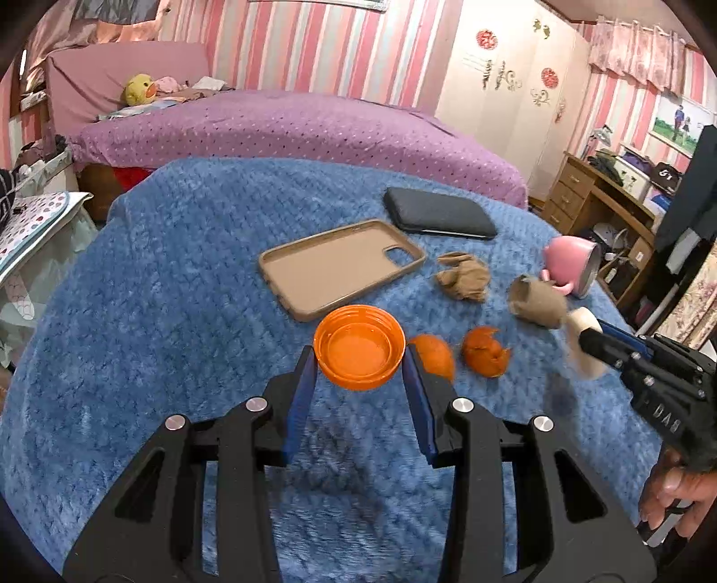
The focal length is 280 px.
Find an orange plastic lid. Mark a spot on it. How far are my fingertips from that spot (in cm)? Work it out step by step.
Where the fingertips would meet: at (357, 358), depth ≈ 13.1 cm
Orange plastic lid: at (359, 346), depth ≈ 11.9 cm
Forward = object depth - fingertip depth = 11.9 - 13.1 = -1.2 cm
Right of the fingertips ≈ 0.1 cm
Down from the fingertips ≈ -0.8 cm
Straight-line distance = sqrt(forward^2 + right^2 + down^2) = sqrt((-1.2)^2 + 0.1^2 + (-0.8)^2) = 1.4 cm
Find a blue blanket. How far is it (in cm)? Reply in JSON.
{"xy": [157, 314], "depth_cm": 15.6}
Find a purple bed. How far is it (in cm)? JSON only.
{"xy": [291, 130], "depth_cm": 78.7}
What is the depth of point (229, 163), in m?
0.335
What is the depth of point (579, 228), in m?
1.630
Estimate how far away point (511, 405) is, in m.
0.164
